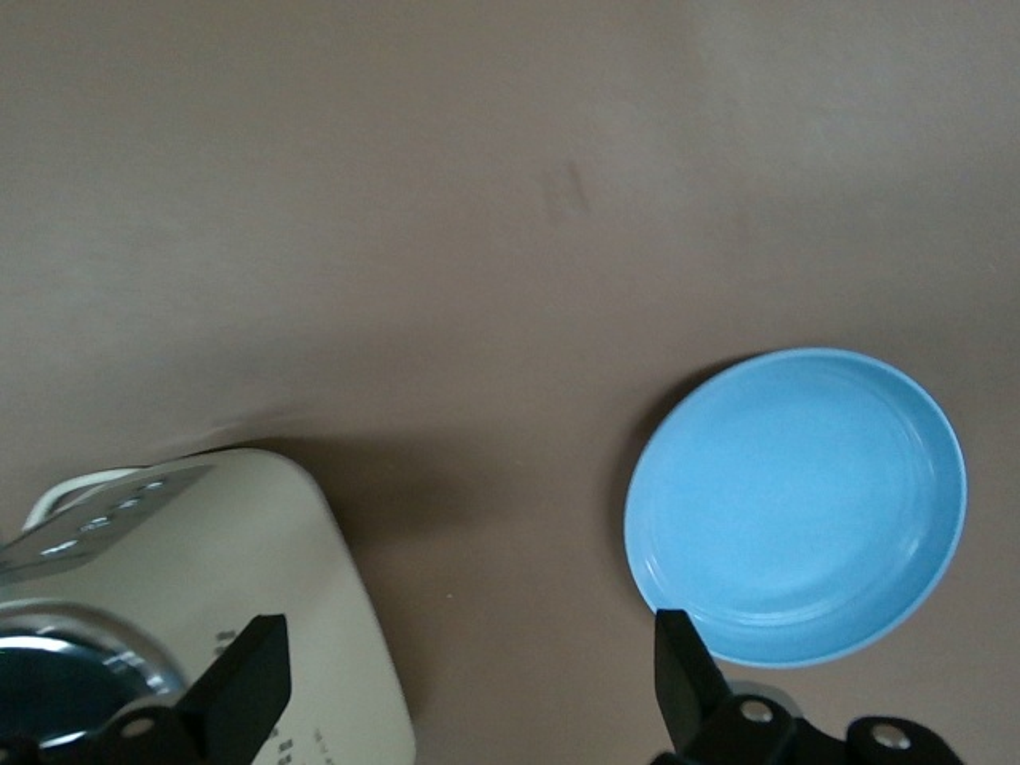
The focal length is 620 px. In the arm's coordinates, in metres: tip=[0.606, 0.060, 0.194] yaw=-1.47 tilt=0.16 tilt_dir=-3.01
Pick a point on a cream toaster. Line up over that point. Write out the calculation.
Cream toaster: at (192, 592)
Spot straight below the gripper: (495, 411)
Gap right in the image ≈ -0.109 m
Gap up in the image ≈ -0.026 m
Image right, in the arm's axes = (cos(yaw), sin(yaw)) = (cos(-1.47), sin(-1.47)) = (0.101, -0.995)
Image up, in the arm's axes = (-sin(yaw), cos(yaw)) = (0.995, 0.101)
Move = gap right · image right + gap up · image up = -0.109 · (0.101, -0.995) + (-0.026) · (0.995, 0.101) = (-0.037, 0.106) m
Target = tip + move = (0.606, 0.060) + (-0.037, 0.106) = (0.569, 0.166) m
Distance to move = √((-0.037)² + 0.106²) = 0.112 m
Lined up before moving (within 0.02 m)? 0.112 ≥ 0.02, so no
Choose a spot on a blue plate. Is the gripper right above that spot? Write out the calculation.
Blue plate: at (796, 502)
Spot straight below the gripper: (495, 411)
Gap right in the image ≈ 0.181 m
Gap up in the image ≈ -0.061 m
Image right, in the arm's axes = (cos(yaw), sin(yaw)) = (cos(-1.47), sin(-1.47)) = (0.101, -0.995)
Image up, in the arm's axes = (-sin(yaw), cos(yaw)) = (0.995, 0.101)
Move = gap right · image right + gap up · image up = 0.181 · (0.101, -0.995) + (-0.061) · (0.995, 0.101) = (-0.042, -0.186) m
Target = tip + move = (0.606, 0.060) + (-0.042, -0.186) = (0.564, -0.126) m
Distance to move = √((-0.042)² + (-0.186)²) = 0.191 m
Lined up (within 0.02 m)? 0.191 ≥ 0.02, so no
